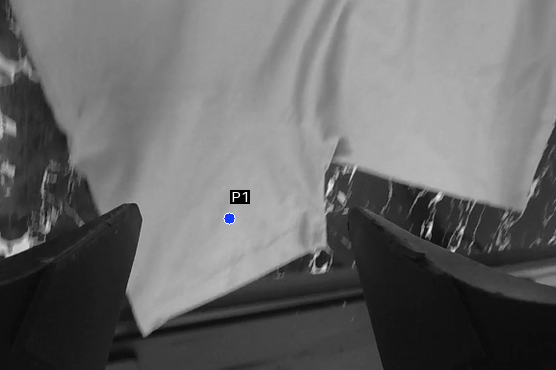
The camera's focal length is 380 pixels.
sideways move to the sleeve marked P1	Left: 1.5 cm
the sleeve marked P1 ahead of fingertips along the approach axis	8.1 cm
